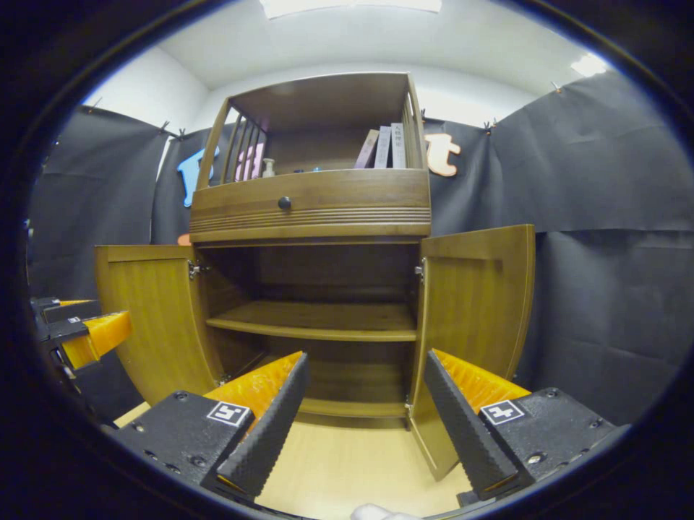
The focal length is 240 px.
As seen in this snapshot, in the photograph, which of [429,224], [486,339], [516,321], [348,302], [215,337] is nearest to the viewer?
[516,321]

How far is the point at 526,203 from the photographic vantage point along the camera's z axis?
2.501 ft

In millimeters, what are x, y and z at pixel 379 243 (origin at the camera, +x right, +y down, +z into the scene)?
(62, -37, 438)

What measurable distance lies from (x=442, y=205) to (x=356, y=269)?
0.544m

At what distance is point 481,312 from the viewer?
20.8cm

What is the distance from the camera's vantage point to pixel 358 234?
16.97 inches

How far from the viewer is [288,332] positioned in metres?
0.492

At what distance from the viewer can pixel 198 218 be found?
0.474 metres

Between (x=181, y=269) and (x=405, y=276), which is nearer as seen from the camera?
(x=181, y=269)

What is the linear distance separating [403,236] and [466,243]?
185mm

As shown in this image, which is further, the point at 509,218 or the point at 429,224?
the point at 509,218

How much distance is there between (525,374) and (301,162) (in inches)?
57.49

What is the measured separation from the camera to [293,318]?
60.0 cm

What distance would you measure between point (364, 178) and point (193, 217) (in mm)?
428

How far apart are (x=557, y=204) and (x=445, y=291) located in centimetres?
74.5

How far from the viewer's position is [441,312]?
1.071 ft

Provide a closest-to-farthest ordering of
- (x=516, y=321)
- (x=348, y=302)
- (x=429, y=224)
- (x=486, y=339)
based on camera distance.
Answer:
(x=516, y=321), (x=486, y=339), (x=429, y=224), (x=348, y=302)

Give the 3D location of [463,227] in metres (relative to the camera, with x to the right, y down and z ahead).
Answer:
(0.545, -0.181, 0.979)

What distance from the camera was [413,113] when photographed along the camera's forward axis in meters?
0.470

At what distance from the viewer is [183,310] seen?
45.3cm

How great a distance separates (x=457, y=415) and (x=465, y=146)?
134.9 cm

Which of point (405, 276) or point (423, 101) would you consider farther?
point (423, 101)

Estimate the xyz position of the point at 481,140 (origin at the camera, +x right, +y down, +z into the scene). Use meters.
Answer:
(0.751, -0.795, 0.989)
